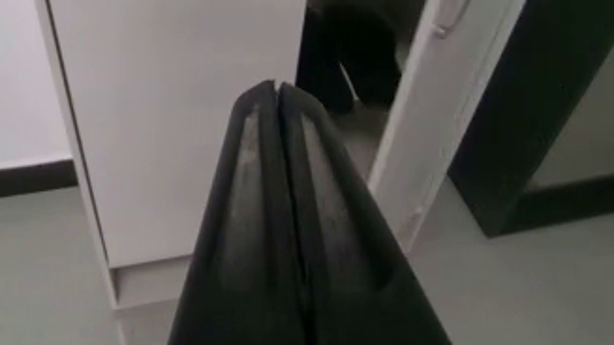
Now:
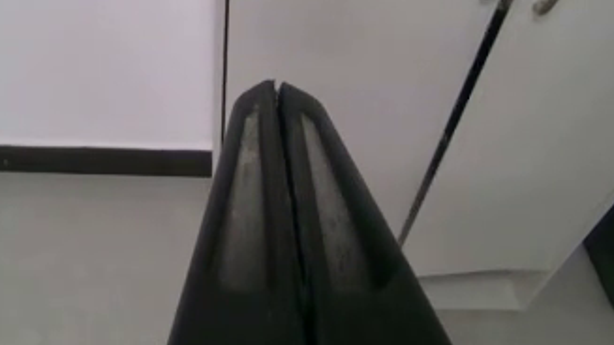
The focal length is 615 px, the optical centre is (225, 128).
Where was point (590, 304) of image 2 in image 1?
[465, 236]
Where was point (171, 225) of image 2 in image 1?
[60, 239]
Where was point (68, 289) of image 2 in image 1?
out of view
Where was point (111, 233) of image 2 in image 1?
out of view
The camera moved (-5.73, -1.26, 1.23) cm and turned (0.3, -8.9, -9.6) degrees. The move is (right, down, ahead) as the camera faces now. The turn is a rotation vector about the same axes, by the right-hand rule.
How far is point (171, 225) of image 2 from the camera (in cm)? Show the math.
In image 1: (60, 239)
Lens distortion: small
Corrected for the turn = (60, 239) rotated by (-0.3, 8.9, 9.6) degrees = (143, 218)
Shift in x = 143 - 171 = -28 px
Pixels from centre = 143 - 225 = -82 px
Depth = (focal length * move right - pixels from centre * move ahead) / shift = (615 * (-5.73) - (-82) * 1.23) / (-28) = (-3523.95 - (-100.86)) / (-28) = -3423.09 / (-28) = 122.3 cm
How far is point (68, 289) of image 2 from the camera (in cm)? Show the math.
In image 1: out of view, so can't triangulate
Depth: about 110.6 cm
